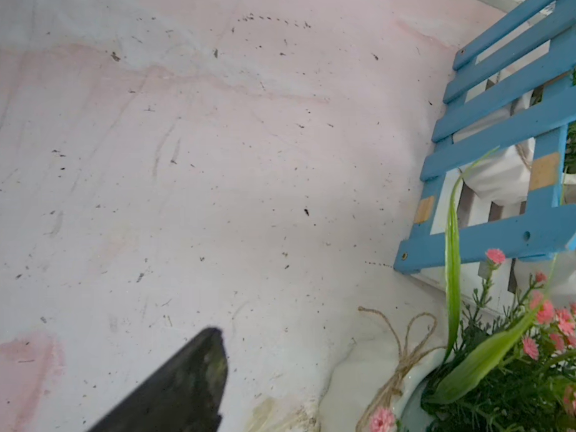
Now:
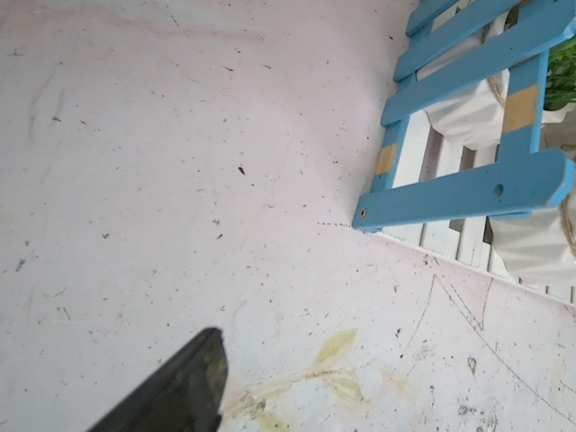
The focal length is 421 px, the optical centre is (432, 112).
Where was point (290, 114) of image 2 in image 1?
[346, 166]
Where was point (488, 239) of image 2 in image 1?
[512, 289]
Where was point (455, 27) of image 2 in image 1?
[488, 99]
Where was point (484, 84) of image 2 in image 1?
[512, 148]
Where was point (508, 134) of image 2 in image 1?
[533, 192]
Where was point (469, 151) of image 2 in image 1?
[496, 206]
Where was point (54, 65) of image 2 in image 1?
[174, 119]
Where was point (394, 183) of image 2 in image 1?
[431, 230]
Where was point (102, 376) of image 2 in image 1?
hidden
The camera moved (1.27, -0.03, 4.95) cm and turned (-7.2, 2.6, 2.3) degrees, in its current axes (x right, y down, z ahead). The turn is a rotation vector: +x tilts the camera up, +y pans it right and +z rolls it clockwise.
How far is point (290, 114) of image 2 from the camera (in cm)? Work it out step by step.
In image 1: (346, 166)
Lens distortion: small
With the camera's turn undone = (346, 166) rotated by (7.2, -2.6, -2.3) degrees = (328, 117)
Parallax in x = 328 - 290 = 38 px
Pixels from centre = 328 - 432 = -104 px
Depth = (focal length × move right - pixels from centre × move ahead) / parallax = (421 × 1.27 - (-104) × 4.95) / 38 = (534.67 - (-514.8)) / 38 = 1049.47 / 38 = 27.6 cm
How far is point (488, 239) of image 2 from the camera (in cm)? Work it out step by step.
In image 1: (512, 289)
Lens distortion: small, but non-square pixels can throw off triangulation
Depth ≈ 31.9 cm
